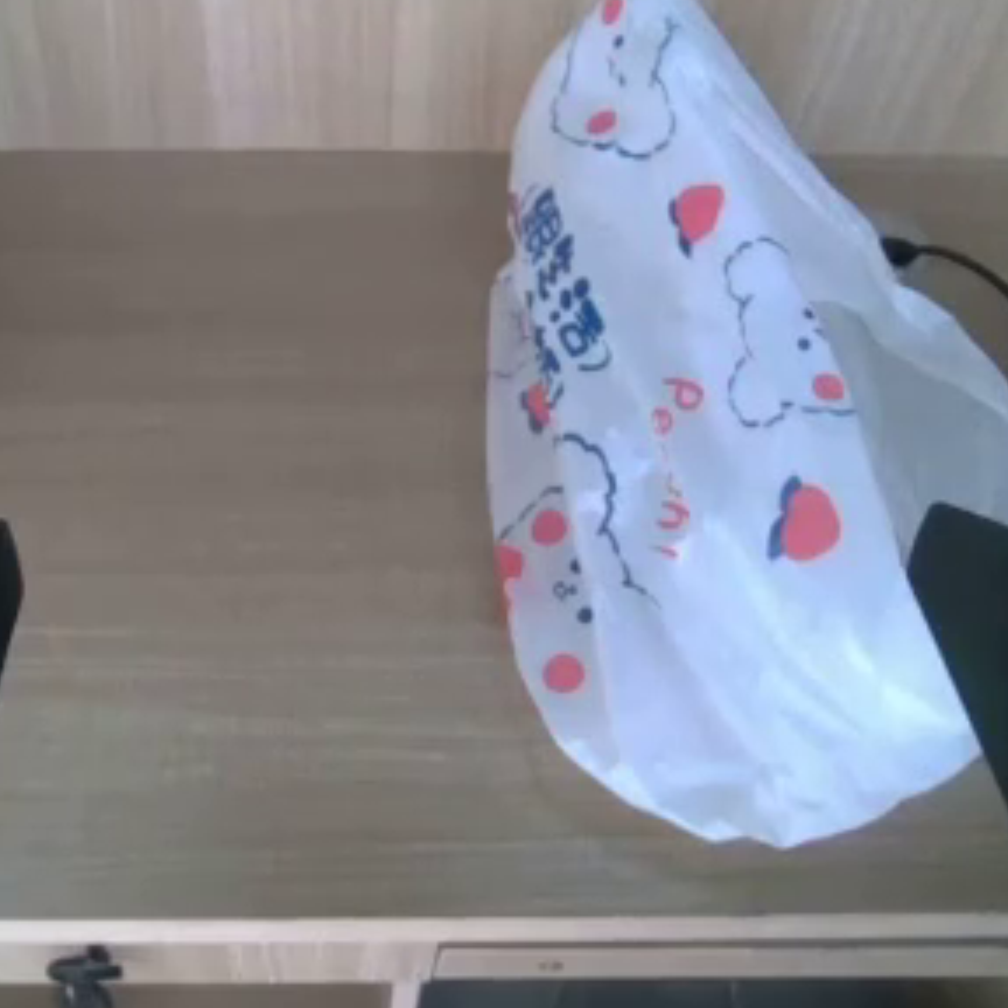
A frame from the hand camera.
Tell me the distance from the viewpoint to the bag. A rough figure will do. Answer in a sentence.

That's 41cm.

need width of the bag
A rough figure will do. Tell me briefly.

Roughly 29cm.

